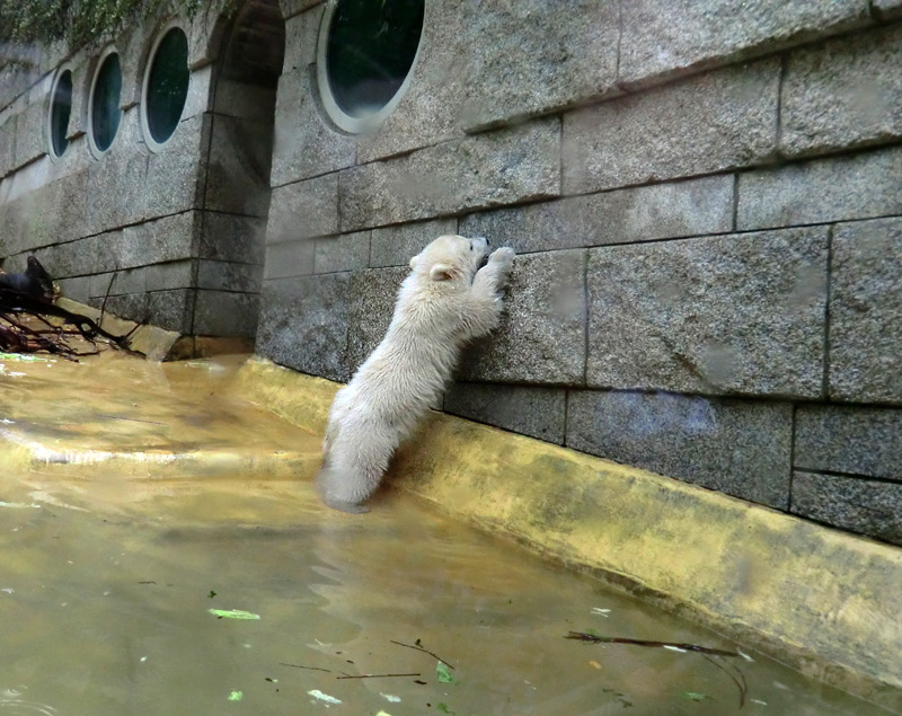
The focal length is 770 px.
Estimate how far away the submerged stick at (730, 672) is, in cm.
225.5
